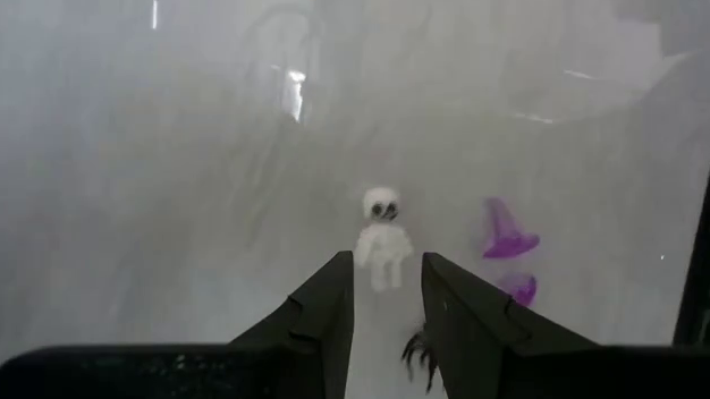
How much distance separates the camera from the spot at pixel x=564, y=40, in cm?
14.4 centimetres.
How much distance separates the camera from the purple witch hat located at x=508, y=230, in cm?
14.7 centimetres.
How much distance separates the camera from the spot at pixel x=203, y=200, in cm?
11.3 centimetres.
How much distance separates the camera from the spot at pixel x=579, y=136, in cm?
15.2 centimetres.
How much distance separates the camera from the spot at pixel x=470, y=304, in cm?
7.2 centimetres.
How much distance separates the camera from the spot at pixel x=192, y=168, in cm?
11.1 centimetres.
